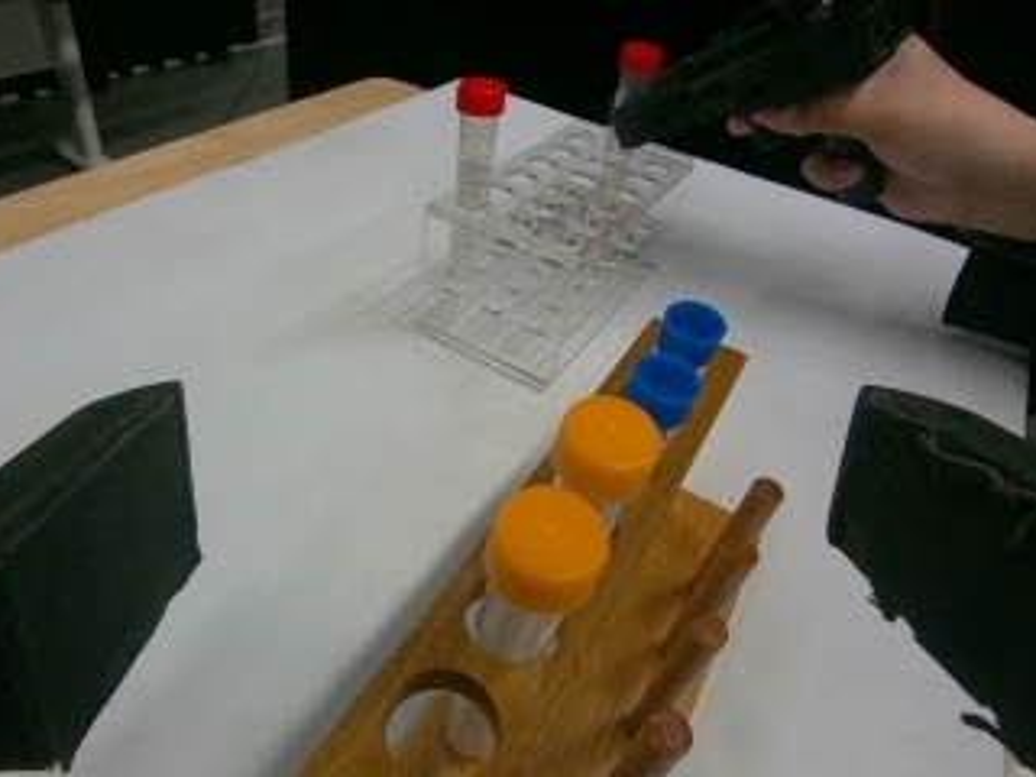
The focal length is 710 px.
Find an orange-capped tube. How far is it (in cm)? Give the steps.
Location: (607, 448)
Edge pixels: (563, 417), (646, 485)
Size in the image = sqrt((646 - 563)^2 + (485 - 417)^2) = 107 px
Physical size: about 2.1 cm
Depth = focal length * physical size / size in the image = 710 * 2.1 / 107 = 13.9 cm
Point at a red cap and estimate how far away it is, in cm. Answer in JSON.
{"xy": [484, 89], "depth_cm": 29.4}
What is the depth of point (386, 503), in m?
0.285
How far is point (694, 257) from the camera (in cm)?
46.2
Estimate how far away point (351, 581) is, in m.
0.257
